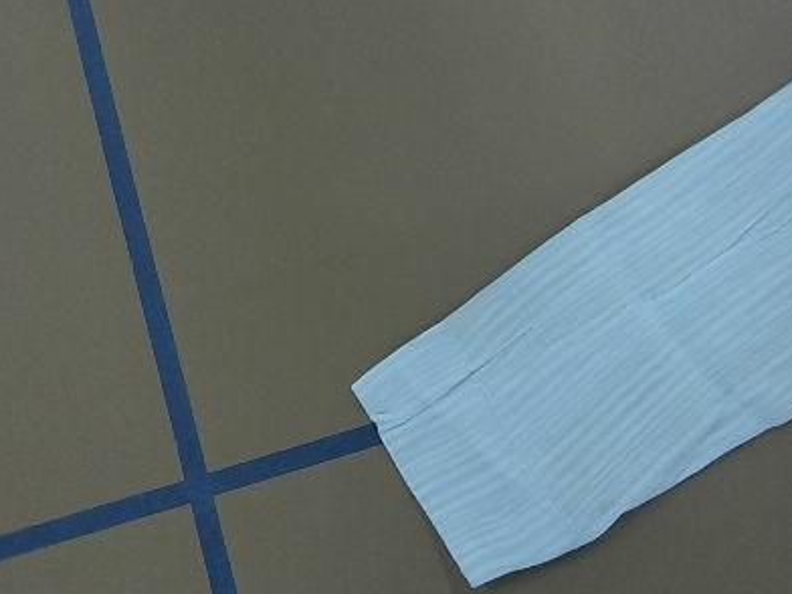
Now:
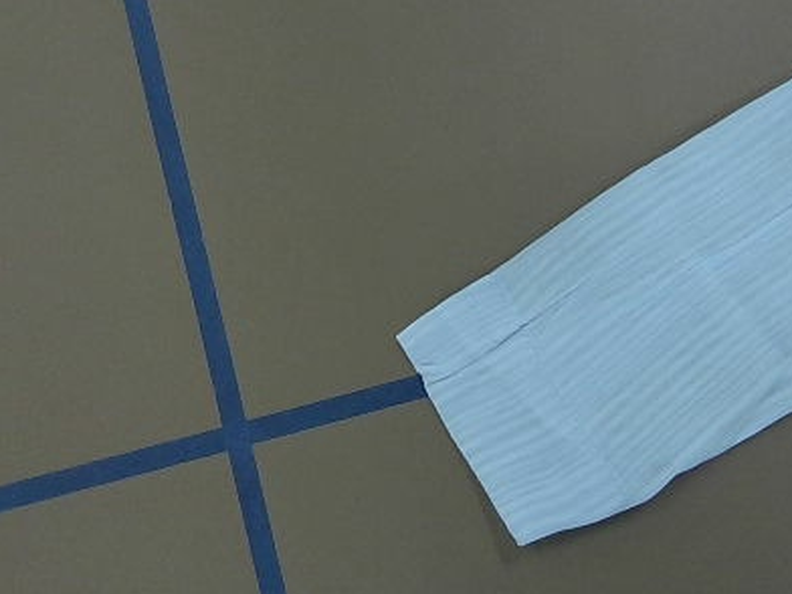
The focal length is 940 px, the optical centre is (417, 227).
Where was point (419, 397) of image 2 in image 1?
[374, 444]
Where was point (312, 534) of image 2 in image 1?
[273, 581]
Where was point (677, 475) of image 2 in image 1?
[625, 513]
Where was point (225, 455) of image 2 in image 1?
[188, 507]
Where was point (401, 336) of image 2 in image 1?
[355, 386]
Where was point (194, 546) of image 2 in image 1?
out of view
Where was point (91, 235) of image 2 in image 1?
[56, 298]
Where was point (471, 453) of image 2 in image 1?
[425, 498]
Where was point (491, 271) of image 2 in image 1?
[441, 321]
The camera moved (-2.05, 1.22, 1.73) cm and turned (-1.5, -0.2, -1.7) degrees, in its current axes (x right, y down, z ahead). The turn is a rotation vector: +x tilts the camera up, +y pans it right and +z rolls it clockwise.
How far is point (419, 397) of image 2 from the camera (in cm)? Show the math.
In image 1: (374, 444)
Lens distortion: small
With the camera's turn undone = (374, 444) rotated by (1.5, 0.2, 1.7) degrees = (372, 417)
Shift in x = 372 - 419 = -47 px
Pixels from centre = 372 - 417 = -45 px
Depth = (focal length * move right - pixels from centre * move ahead) / shift = (940 * (-2.05) - (-45) * 1.73) / (-47) = (-1927 - (-77.85)) / (-47) = -1849.15 / (-47) = 39.3 cm
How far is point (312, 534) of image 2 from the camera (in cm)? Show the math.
In image 1: (273, 581)
Lens distortion: small
With the camera's turn undone = (273, 581) rotated by (1.5, 0.2, 1.7) degrees = (268, 549)
Shift in x = 268 - 312 = -44 px
Pixels from centre = 268 - 417 = -149 px
Depth = (focal length * move right - pixels from centre * move ahead) / shift = (940 * (-2.05) - (-149) * 1.73) / (-44) = (-1927 - (-257.77)) / (-44) = -1669.23 / (-44) = 37.9 cm
